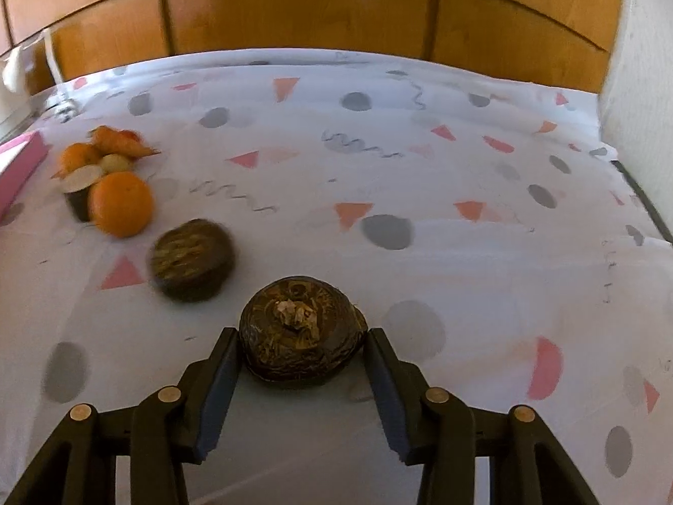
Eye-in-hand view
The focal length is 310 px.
[INFO] the dark brown round fruit located at (301, 328)_width: 4.3cm
[INFO] distance camera to the dark brown round fruit located at (301, 328): 10.0cm
[INFO] measured depth of the carrot located at (110, 141): 19.4cm
